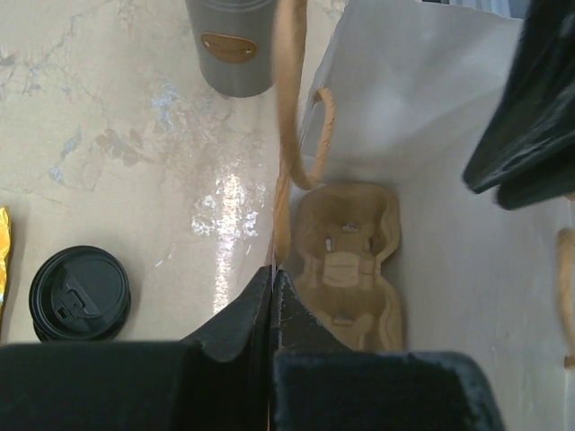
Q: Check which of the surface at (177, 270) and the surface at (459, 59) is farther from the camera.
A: The more distant is the surface at (177, 270).
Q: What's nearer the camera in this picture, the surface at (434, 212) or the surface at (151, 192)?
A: The nearer one is the surface at (434, 212).
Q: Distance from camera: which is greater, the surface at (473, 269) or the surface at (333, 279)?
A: The surface at (333, 279) is farther.
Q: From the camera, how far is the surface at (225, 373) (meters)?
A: The surface at (225, 373) sits about 0.042m away.
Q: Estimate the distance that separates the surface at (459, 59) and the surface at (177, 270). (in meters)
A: The distance is about 0.325m.
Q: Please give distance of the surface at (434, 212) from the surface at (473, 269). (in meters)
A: The distance is about 0.062m.
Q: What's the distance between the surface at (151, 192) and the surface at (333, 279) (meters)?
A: approx 0.236m
